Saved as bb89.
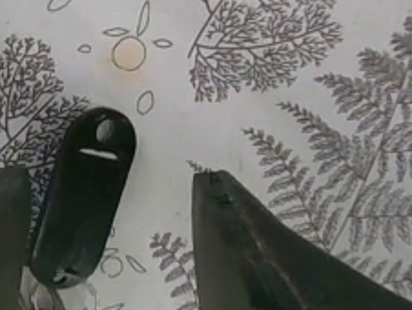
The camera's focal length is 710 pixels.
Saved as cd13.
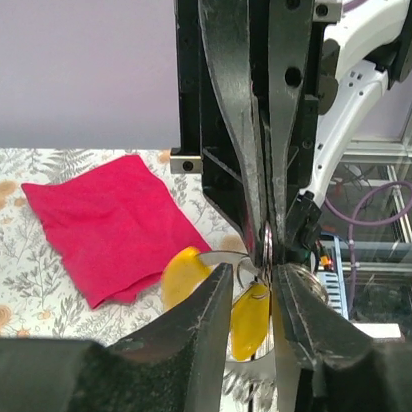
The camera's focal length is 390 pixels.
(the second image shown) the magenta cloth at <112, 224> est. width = 0.210 m
